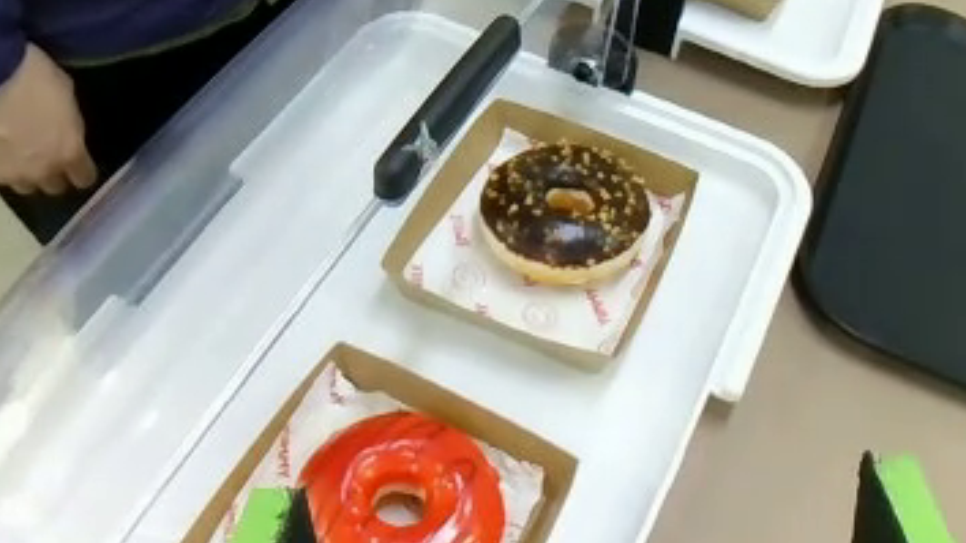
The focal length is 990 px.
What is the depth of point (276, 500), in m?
0.128
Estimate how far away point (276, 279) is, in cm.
51.8
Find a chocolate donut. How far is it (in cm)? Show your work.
Location: (560, 208)
Opposite edges: (481, 214), (650, 214)
Span in the image = 650 - 481 = 169 px
Physical span ~ 9.1 cm
Distance = focal length * physical span / span in the image = 990 * 9.1 / 169 = 53.3 cm
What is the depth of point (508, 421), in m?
0.439
